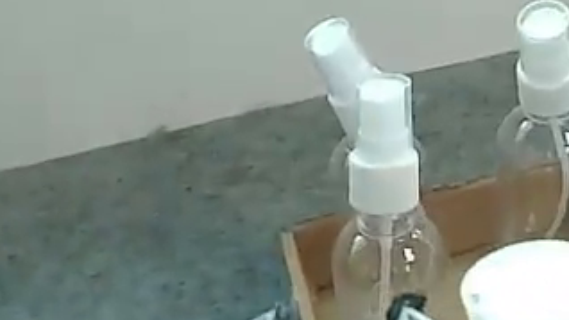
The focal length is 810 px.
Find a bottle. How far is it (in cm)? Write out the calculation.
Pixel: (389, 254)
Edges: (334, 243), (444, 260)
Span in pixels = sqrt((444 - 334)**2 + (260 - 243)**2) = 111 px
Actual span ~ 3.9 cm
Depth = focal length * actual span / span in pixels = 810 * 3.9 / 111 = 28.5 cm
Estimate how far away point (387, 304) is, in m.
0.278
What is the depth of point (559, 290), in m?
0.096
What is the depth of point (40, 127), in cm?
50.3
